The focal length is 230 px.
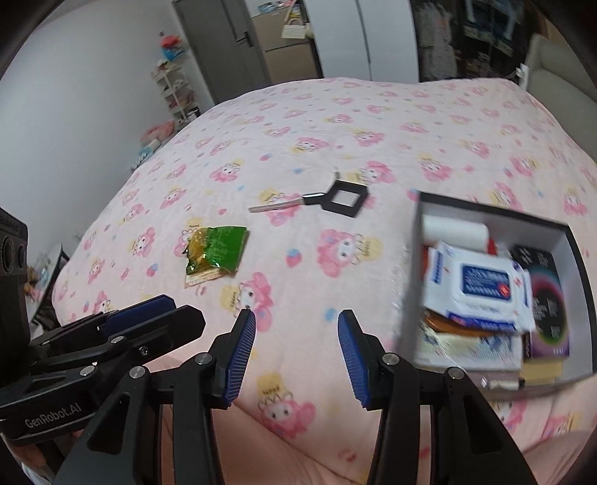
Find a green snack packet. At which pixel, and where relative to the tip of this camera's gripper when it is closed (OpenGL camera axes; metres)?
(216, 254), offset (-0.128, 0.038, -0.228)

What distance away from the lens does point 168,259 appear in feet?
1.362

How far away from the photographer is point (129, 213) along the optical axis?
1.894 ft

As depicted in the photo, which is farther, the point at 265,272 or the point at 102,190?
the point at 102,190

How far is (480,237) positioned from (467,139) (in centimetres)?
44.8

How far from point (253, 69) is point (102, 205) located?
2072 millimetres

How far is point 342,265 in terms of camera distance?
33.1cm

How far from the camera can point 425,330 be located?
22.1 centimetres

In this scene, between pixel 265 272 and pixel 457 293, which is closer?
pixel 457 293

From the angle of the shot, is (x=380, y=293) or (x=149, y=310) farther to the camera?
(x=380, y=293)

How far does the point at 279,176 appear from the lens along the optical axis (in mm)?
493

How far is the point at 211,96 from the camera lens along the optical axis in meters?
2.250

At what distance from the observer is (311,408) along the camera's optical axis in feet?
0.781

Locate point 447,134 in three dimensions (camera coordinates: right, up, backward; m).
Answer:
(0.435, 0.342, -0.484)

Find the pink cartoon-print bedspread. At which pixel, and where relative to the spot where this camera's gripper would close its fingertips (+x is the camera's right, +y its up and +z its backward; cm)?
(336, 123), offset (12.2, 43.2, -47.7)

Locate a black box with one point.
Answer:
[575, 262]

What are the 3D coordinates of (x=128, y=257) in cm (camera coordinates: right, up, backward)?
(-40.6, -0.7, -45.1)

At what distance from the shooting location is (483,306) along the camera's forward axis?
190 mm

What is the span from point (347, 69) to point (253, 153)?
150.9 centimetres

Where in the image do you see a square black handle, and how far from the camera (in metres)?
(336,200), 0.417 metres

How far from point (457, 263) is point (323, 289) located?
185 mm
